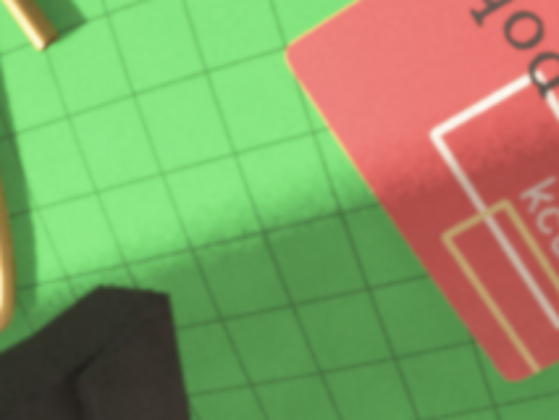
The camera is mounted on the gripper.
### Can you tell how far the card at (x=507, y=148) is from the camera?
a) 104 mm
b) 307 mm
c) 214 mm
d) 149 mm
d

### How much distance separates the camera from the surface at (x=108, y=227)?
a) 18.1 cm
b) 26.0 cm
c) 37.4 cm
a

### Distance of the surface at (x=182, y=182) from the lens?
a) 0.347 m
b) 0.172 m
b

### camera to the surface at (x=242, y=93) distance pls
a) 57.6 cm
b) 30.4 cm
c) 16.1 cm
c

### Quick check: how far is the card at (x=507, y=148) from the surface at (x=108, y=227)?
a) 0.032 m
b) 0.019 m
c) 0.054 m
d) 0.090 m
d

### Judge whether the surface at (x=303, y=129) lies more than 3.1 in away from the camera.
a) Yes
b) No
a

